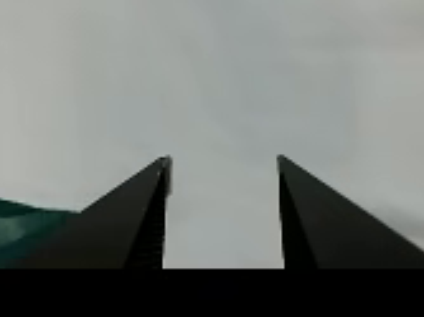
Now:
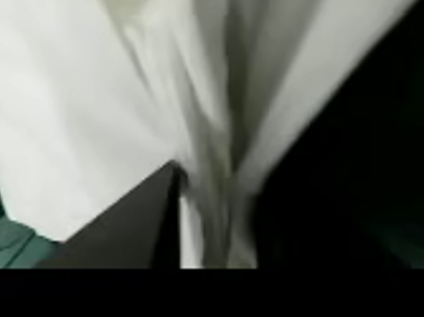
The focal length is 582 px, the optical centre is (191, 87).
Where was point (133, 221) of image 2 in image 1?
on the gripper
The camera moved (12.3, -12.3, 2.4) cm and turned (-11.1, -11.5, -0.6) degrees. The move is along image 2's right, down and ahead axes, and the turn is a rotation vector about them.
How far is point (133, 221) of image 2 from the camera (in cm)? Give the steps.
Same point in image 1: it moves with the camera, so can't triangulate
Estimated depth ≈ 12.3 cm
